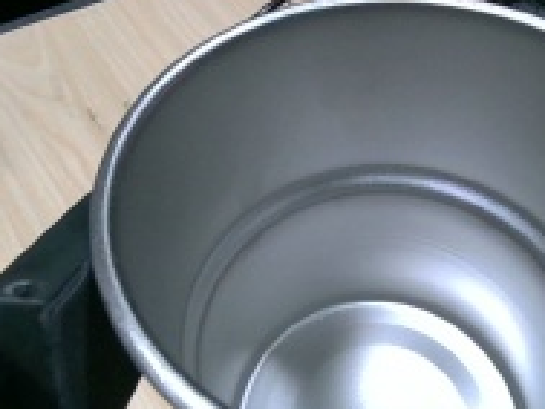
> Is a steel cup in the frame? Format: JSON
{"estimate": true}
> Compare the spot at 445,295 with the spot at 284,64: which one is closer to the camera? Format: JSON
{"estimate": "spot at 284,64"}
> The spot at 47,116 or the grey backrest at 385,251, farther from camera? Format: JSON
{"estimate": null}
> Along the viewing direction, how far away is the spot at 70,108 in centimetres? Format: JSON
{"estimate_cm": 44.1}
